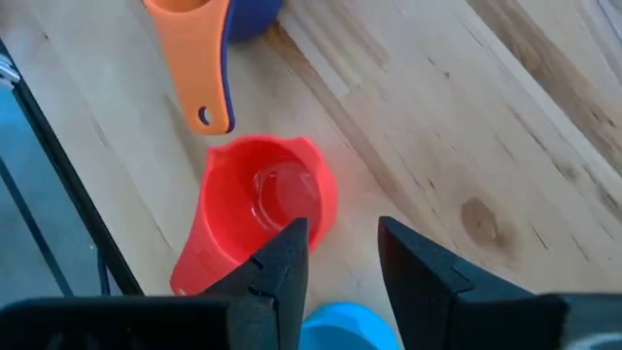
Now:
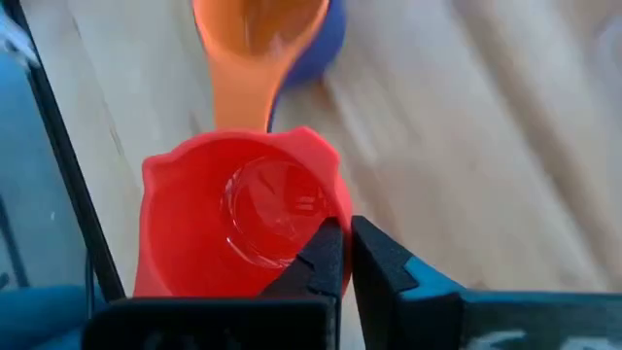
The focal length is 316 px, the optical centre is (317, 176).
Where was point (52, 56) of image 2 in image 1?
[32, 70]
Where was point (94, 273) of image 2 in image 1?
[106, 268]
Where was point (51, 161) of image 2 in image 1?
[50, 171]
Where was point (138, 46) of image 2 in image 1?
[104, 39]
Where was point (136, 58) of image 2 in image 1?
[105, 52]
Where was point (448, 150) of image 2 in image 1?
[418, 66]
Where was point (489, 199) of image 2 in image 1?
[470, 108]
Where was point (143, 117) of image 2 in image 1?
[122, 107]
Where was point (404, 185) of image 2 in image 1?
[380, 113]
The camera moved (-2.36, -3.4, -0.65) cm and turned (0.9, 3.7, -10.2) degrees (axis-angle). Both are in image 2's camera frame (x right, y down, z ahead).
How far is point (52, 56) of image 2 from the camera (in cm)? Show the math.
In image 1: (32, 70)
Lens distortion: small
Corrected for the turn = (32, 70) rotated by (-0.9, -3.7, 10.2) degrees = (20, 16)
Parallax in y = 16 − 56 = -40 px
Pixels from centre = 16 − 176 = -160 px
Depth = (focal length × move down − pixels from centre × move ahead) ÷ parallax = (316 × (-3.4) − (-160) × (-0.65)) ÷ (-40) = (-1074.4 − 104) ÷ (-40) = -1178.4 ÷ (-40) = 29.5 cm
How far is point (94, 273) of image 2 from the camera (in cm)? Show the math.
In image 1: (106, 268)
Lens distortion: small
Corrected for the turn = (106, 268) rotated by (-0.9, -3.7, 10.2) degrees = (60, 235)
Parallax in y = 235 − 273 = -38 px
Pixels from centre = 235 − 176 = 59 px
Depth = (focal length × move down − pixels from centre × move ahead) ÷ parallax = (316 × (-3.4) − 59 × (-0.65)) ÷ (-38) = (-1074.4 − (-38.35)) ÷ (-38) = -1036.05 ÷ (-38) = 27.3 cm
